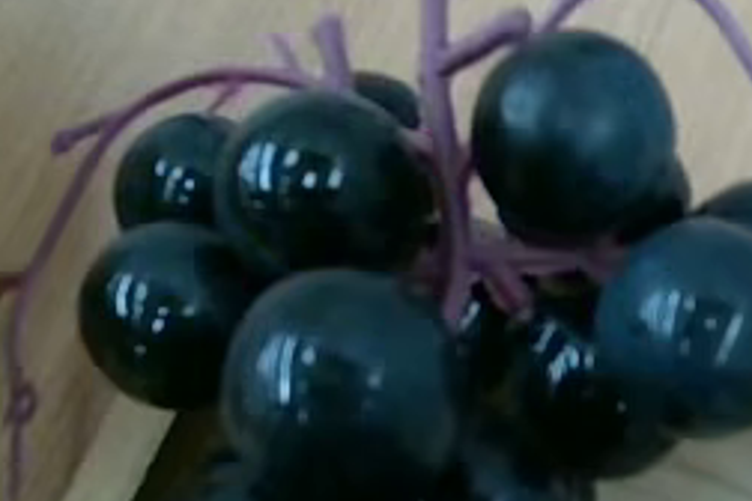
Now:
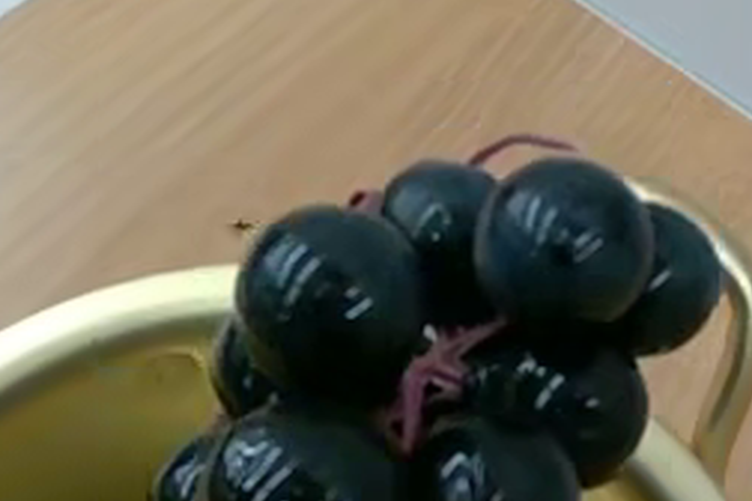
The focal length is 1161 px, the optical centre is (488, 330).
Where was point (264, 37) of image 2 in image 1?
out of view
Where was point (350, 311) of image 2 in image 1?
moved
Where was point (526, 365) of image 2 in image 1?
moved
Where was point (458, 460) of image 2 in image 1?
moved
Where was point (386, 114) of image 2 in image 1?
out of view
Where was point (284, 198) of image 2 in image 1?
out of view
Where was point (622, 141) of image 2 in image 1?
out of view
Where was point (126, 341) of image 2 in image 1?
out of view
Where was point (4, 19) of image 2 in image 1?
out of view
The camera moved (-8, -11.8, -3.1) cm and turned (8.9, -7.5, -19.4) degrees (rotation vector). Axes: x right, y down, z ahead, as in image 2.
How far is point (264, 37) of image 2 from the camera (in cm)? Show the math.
In image 1: out of view, so can't triangulate
Estimated depth: about 31.5 cm
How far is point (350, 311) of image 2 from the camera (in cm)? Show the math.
In image 1: it moved, so can't triangulate
Estimated depth: about 12.0 cm
